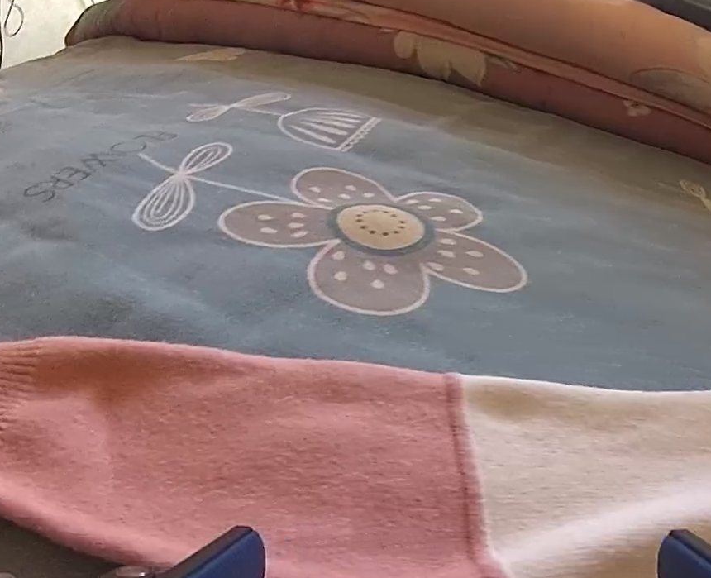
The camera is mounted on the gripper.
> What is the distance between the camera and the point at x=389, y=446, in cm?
Roughly 20.3 cm.
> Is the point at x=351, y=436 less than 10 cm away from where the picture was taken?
nope
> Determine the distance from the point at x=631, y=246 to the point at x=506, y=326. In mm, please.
Just about 164 mm.
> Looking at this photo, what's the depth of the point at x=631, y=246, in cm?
The point at x=631, y=246 sits about 39.4 cm away.
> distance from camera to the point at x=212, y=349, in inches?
About 9.3 in from the camera.
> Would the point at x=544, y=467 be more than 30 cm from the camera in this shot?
nope
